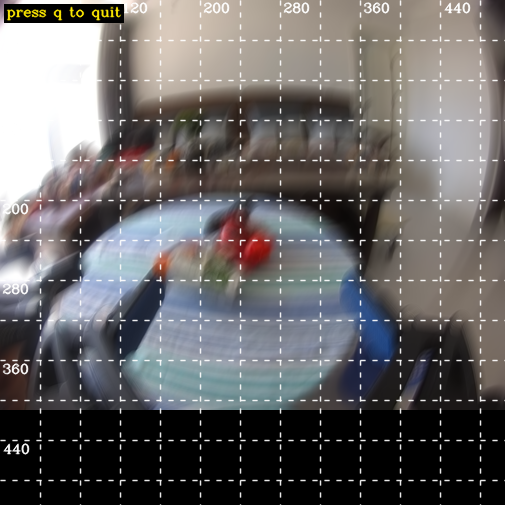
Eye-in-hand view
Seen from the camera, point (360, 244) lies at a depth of 0.908 meters.
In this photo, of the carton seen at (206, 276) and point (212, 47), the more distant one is point (212, 47).
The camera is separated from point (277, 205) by 0.670 meters.
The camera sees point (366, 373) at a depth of 0.318 meters.
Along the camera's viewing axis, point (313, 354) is 0.222 meters out.
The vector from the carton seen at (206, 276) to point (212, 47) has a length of 2.539 meters.
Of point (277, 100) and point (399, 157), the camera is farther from point (399, 157).
